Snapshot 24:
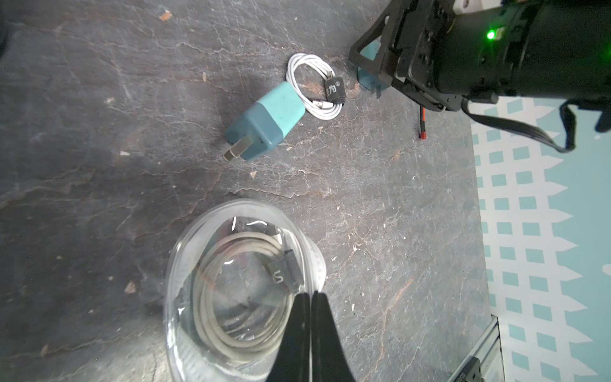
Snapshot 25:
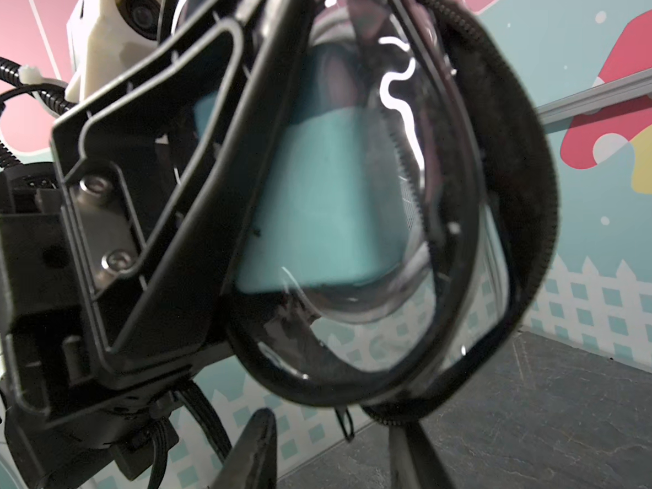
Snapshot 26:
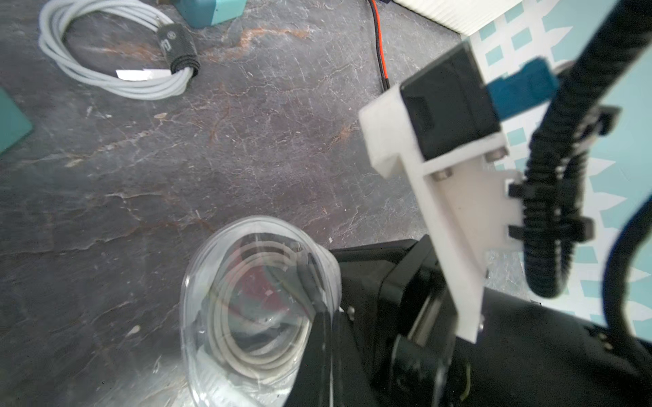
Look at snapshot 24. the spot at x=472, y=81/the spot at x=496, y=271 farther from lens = The spot at x=496, y=271
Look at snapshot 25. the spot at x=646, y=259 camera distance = 23 in
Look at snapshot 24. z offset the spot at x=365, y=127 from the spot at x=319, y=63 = 2 in
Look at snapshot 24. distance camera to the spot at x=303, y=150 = 8 in
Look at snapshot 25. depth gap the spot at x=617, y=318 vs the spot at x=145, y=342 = 23 in
